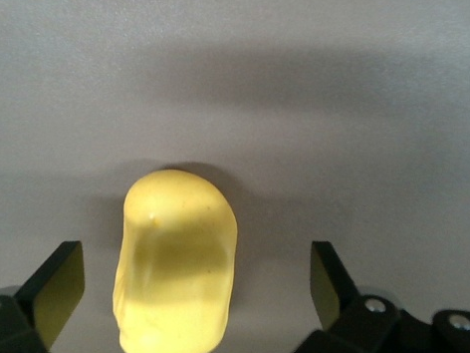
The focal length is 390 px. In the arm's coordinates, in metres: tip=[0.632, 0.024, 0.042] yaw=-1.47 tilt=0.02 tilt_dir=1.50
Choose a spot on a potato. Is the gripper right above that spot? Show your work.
Potato: at (175, 261)
Where the gripper would land: (197, 267)
Gap right in the picture ~ -0.008 m
Gap up in the picture ~ 0.007 m
Picture right, in the arm's axes = (cos(yaw), sin(yaw)) = (cos(-1.47), sin(-1.47)) = (0.101, -0.995)
Picture up, in the arm's axes = (-sin(yaw), cos(yaw)) = (0.995, 0.101)
Move = gap right * picture right + gap up * picture up = -0.008 * (0.101, -0.995) + 0.007 * (0.995, 0.101) = (0.006, 0.009) m
Target = tip + move = (0.632, 0.024) + (0.006, 0.009) = (0.638, 0.033) m
Distance to move = sqrt(0.006**2 + 0.009**2) = 0.011 m
Lined up (within 0.02 m)? 0.011 < 0.02, so yes
